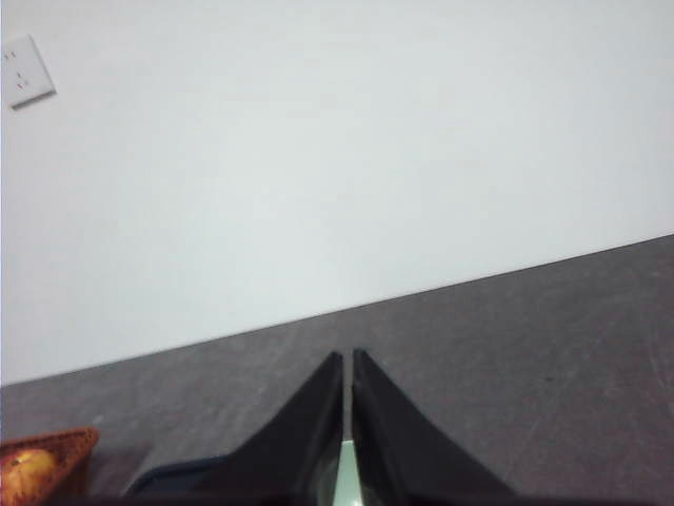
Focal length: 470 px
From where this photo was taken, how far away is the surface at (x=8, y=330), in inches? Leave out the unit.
34.6

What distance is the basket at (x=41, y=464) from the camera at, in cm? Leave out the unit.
46.3

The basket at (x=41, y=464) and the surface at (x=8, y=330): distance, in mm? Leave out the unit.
530

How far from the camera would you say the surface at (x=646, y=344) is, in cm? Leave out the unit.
47.5

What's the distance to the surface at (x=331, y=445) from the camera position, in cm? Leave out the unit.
9.3

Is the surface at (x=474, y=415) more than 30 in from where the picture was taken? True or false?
false

